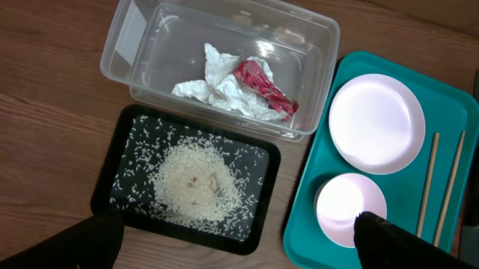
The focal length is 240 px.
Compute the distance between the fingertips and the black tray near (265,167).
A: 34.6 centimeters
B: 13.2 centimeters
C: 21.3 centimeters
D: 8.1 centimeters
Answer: A
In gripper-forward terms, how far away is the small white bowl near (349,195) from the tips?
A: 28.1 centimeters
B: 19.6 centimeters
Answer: A
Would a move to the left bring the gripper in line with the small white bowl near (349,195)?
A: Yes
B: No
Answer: B
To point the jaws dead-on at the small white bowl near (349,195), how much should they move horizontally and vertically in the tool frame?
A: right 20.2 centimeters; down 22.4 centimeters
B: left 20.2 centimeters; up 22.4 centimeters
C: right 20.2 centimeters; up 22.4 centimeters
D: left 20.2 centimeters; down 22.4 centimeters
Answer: A
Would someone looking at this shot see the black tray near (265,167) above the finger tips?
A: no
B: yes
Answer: B
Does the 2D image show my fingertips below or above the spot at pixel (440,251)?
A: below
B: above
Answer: B
